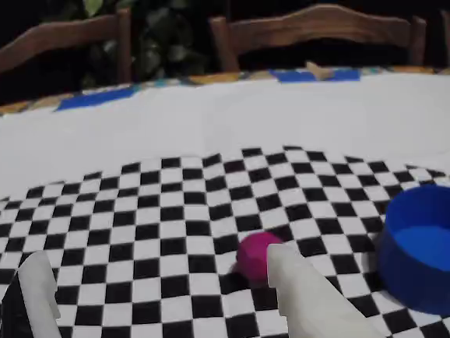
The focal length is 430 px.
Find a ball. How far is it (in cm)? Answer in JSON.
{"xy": [251, 251], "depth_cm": 26.7}
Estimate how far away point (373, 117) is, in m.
0.490
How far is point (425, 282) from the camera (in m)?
0.234
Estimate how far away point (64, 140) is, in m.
0.476
